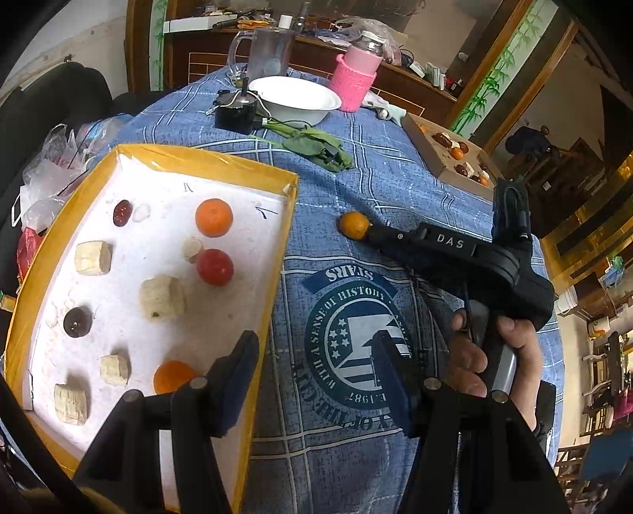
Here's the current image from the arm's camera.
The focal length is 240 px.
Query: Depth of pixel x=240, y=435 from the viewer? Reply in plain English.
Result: From where the picture was taken, pixel x=240, y=435 is about 0.145 m away.
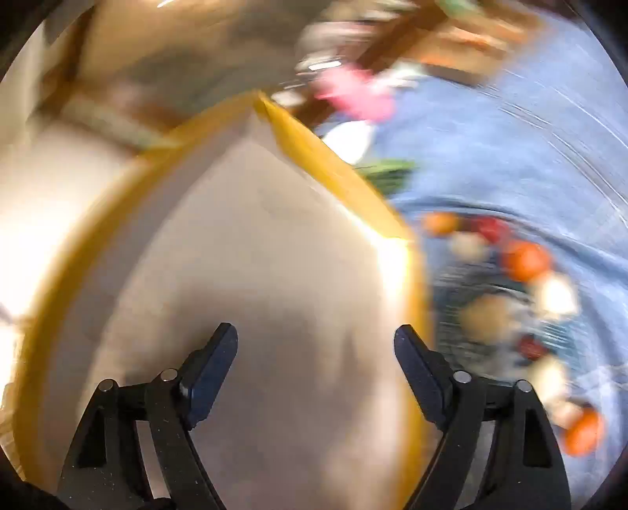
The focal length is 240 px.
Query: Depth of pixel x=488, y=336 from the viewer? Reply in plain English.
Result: From where the picture was taken, pixel x=488, y=336 is about 0.134 m away.
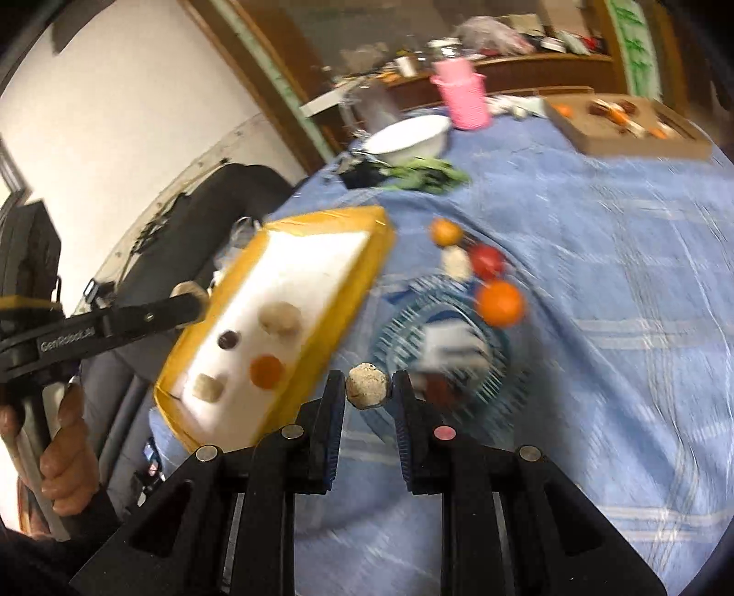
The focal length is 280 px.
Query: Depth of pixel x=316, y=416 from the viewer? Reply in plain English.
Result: From where the picture was taken, pixel x=316, y=416 is about 0.086 m away.
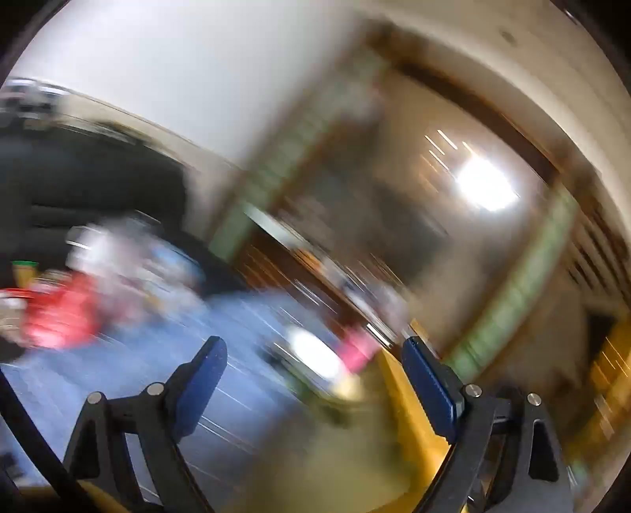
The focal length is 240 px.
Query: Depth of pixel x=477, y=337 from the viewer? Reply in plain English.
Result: From where the picture was taken, pixel x=477, y=337 is about 1.249 m away.
